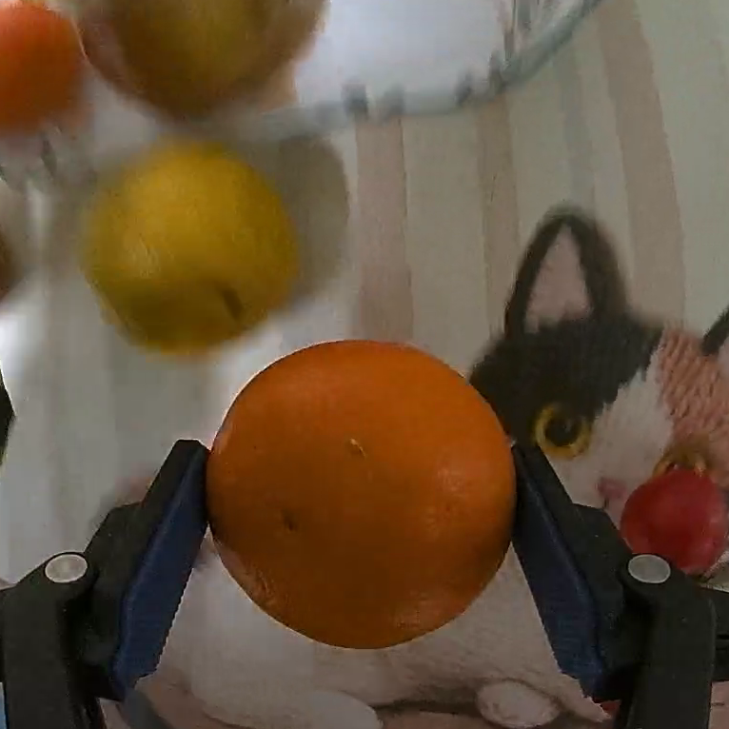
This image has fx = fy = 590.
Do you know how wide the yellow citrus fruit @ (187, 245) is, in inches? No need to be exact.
about 2 in
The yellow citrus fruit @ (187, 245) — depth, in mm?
about 134 mm
